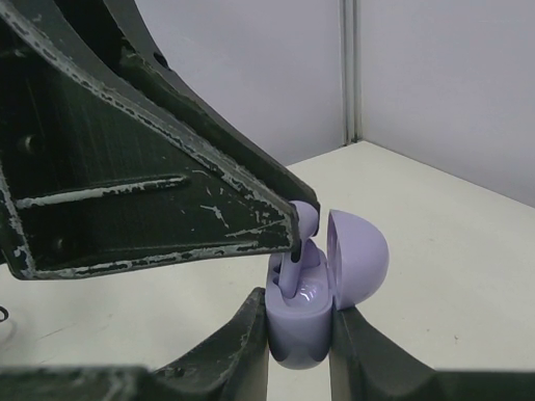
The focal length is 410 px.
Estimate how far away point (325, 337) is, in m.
0.120
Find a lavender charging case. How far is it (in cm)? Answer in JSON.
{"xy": [306, 284], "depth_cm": 12.6}
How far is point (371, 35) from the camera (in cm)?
77.1
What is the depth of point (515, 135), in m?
0.606
